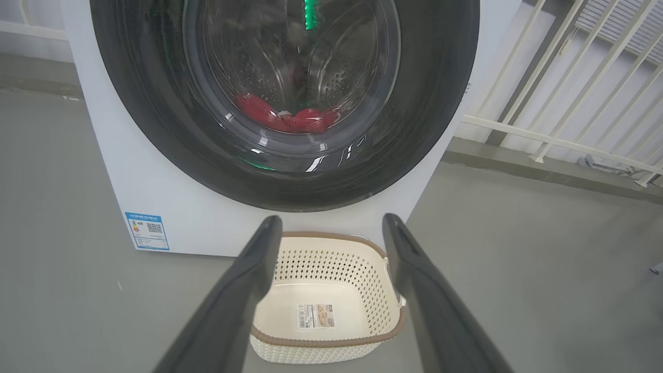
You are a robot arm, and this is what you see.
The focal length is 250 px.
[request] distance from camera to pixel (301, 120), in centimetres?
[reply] 50.3 cm.
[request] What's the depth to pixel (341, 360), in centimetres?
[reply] 48.2 cm.
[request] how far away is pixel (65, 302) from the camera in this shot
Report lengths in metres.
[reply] 0.471 m.
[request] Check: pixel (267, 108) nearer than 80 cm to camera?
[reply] Yes.
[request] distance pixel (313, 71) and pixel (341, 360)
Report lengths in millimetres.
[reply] 544 mm.
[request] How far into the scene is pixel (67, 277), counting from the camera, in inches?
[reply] 20.0 in.
